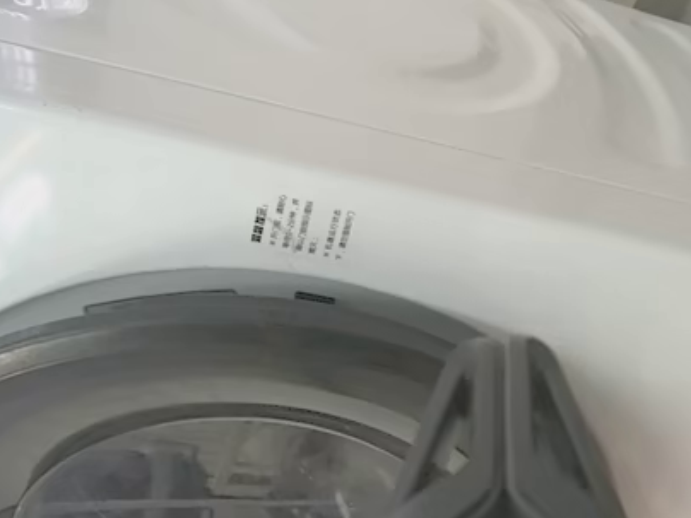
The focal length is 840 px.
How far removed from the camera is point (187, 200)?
0.429 m

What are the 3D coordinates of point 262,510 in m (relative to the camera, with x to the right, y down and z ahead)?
(-0.058, 0.178, 0.603)

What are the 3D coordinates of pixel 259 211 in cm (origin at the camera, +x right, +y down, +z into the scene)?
(-4.2, -2.3, 42.9)

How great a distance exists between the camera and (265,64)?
1.607 ft

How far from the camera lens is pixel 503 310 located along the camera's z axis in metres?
0.452

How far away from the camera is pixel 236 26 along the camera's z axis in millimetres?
526

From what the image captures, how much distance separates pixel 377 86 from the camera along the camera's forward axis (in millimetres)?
502

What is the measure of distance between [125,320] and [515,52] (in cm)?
34.7

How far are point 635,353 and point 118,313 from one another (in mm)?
279

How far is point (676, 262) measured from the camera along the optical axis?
1.412 ft

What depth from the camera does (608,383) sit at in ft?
1.569

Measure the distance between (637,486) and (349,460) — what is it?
0.622 ft

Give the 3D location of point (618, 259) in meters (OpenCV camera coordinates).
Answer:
(0.144, 0.000, 0.431)

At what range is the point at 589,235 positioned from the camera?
424mm

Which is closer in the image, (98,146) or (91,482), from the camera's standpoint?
(98,146)

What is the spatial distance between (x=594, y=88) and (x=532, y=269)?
0.215 meters

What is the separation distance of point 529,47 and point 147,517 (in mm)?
435

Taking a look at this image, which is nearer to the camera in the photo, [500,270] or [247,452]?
[500,270]

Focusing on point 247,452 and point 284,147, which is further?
point 247,452

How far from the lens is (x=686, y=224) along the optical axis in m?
0.440

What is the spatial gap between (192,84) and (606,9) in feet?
1.625
